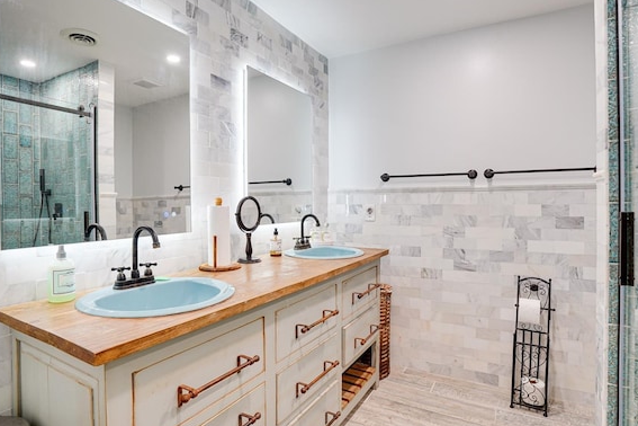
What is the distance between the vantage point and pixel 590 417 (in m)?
2.14

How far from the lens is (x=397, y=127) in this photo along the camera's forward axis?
2.74m

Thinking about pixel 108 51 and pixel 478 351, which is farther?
pixel 478 351

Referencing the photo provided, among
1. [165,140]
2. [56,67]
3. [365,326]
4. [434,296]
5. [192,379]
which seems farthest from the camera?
[434,296]

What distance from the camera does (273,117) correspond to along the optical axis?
2455 millimetres

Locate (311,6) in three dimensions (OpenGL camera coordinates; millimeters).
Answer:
(-47, 1287, -2226)

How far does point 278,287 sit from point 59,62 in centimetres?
115

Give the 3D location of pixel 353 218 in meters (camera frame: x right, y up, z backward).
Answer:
(0.29, -0.04, -2.92)

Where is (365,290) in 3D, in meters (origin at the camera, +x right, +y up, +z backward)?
(0.29, -0.47, -2.21)

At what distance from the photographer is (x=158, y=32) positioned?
166 cm

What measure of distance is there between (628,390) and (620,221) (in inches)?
19.2

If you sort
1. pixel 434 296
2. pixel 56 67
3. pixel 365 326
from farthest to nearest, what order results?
pixel 434 296, pixel 365 326, pixel 56 67

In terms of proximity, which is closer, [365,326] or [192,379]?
[192,379]

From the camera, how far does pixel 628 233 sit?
989 mm

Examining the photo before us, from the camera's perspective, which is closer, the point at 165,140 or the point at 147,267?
the point at 147,267

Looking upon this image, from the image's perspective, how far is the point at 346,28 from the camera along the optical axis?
2.50m

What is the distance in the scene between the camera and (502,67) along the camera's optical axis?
2.40 meters

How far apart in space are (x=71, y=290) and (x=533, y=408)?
256cm

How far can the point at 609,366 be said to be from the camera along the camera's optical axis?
1.04 metres

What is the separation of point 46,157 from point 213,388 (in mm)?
980

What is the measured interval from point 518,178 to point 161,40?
7.36ft

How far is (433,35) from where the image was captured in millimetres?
2577

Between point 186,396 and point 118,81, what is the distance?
4.18 feet
